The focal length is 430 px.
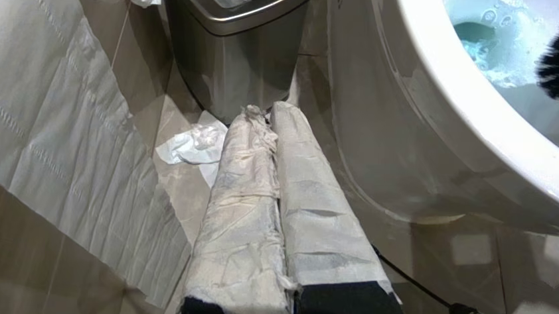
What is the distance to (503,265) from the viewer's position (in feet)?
2.658

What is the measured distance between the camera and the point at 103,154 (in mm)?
282

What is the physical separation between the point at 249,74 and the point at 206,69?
7.2 centimetres

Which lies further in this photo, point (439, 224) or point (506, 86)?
point (439, 224)

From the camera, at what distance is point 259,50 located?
0.662 m

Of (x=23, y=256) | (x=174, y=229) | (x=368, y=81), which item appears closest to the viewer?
(x=23, y=256)

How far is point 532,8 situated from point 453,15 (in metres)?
0.098

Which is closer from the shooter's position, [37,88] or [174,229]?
[37,88]

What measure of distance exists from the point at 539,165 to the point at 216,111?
0.541 metres

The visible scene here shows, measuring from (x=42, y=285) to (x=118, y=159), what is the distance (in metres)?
0.196

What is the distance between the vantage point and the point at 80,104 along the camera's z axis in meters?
0.234

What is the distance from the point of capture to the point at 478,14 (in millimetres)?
656

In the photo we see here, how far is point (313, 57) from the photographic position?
37.47 inches

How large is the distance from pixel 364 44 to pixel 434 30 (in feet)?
0.989

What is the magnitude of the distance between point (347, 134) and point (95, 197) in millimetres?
600

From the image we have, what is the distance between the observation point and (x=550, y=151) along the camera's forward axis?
37.6 centimetres

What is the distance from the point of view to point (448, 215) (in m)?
0.766

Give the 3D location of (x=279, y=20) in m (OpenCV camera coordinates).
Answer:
(-0.002, -0.196, 0.623)

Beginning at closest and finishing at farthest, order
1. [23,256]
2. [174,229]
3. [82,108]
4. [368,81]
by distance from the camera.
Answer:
[82,108] → [23,256] → [174,229] → [368,81]

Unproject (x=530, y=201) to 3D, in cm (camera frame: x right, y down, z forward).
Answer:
(20.8, 3.7, 39.2)

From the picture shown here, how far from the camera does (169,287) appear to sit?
616 mm

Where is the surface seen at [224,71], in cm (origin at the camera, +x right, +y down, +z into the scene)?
(-8.9, -13.6, 68.3)

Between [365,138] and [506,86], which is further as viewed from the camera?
[365,138]
